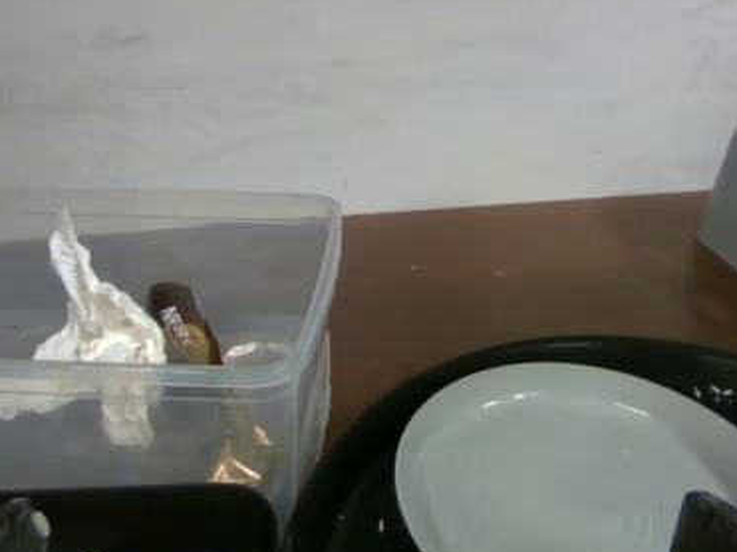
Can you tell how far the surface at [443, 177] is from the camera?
~646 millimetres.

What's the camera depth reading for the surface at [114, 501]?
~261 millimetres.

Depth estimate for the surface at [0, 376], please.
~240 millimetres.

